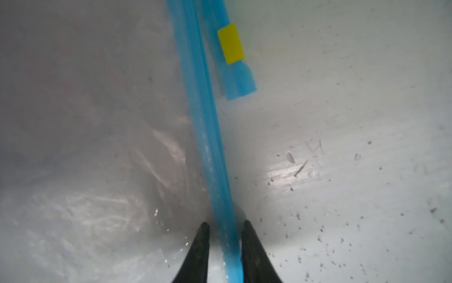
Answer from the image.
Q: In this picture, the smooth blue plastic zipper strip at pixel (182, 9) is left of the gripper or right?
Options: left | right
A: left
Q: how far do I still have to push forward to be even with the smooth blue plastic zipper strip at pixel (182, 9)
A: 3 centimetres.
Q: how about the smooth blue plastic zipper strip at pixel (182, 9), up or down from the gripper's centerline in the gripper cam?
Options: up | down
A: up
